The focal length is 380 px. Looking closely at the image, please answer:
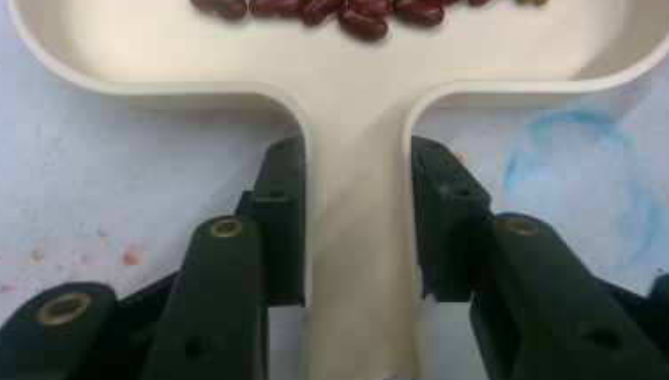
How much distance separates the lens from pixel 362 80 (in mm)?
105

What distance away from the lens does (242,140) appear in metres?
0.109

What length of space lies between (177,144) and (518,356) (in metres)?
0.099

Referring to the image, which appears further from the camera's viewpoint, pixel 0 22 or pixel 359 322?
pixel 0 22

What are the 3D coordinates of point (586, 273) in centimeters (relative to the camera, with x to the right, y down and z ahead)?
(4.0, 1.3, 6.0)

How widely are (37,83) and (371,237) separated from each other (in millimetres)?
108

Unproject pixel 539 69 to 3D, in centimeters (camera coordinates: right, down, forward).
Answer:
(5.7, -3.4, 10.7)

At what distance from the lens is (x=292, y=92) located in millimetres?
104

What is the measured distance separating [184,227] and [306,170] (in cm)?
4.4

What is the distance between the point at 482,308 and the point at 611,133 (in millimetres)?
76

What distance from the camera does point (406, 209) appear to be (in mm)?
94

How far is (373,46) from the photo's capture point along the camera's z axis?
0.107m

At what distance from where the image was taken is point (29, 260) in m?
0.108

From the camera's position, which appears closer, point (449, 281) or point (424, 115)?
point (449, 281)

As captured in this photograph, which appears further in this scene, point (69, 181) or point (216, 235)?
point (69, 181)

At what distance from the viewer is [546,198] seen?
0.359 feet

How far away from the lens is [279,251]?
76 mm

